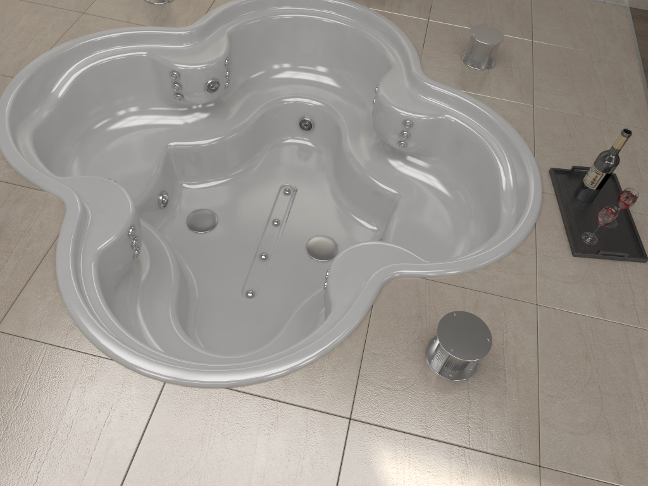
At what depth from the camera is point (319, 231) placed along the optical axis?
8.74 feet

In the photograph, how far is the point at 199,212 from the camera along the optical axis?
266cm

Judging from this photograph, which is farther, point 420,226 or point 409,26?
point 409,26

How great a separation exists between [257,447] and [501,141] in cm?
153

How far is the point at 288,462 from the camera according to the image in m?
1.39

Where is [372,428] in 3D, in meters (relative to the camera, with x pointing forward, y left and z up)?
(1.47, -0.13, -0.48)

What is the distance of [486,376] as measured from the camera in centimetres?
158

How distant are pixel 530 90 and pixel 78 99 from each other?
194 cm

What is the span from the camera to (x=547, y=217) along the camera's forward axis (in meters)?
1.97

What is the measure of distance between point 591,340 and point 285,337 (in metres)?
1.01

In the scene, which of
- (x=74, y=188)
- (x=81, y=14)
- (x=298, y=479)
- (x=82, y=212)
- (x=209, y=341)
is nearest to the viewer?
(x=298, y=479)

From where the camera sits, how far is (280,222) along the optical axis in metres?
2.70

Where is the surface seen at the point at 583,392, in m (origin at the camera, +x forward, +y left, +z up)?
(1.58, -0.73, -0.42)

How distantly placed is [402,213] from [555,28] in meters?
1.25

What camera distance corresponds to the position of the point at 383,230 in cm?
267

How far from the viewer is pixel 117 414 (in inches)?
56.3

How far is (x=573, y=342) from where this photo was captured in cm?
167

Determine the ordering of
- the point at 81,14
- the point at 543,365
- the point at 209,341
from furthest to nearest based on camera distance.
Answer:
the point at 81,14 → the point at 209,341 → the point at 543,365

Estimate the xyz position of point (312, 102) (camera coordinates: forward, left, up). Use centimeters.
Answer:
(288, 6, 72)

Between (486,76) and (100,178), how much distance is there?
1650 millimetres

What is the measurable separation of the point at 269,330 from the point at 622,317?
1.30 meters

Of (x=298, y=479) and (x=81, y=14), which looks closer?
(x=298, y=479)
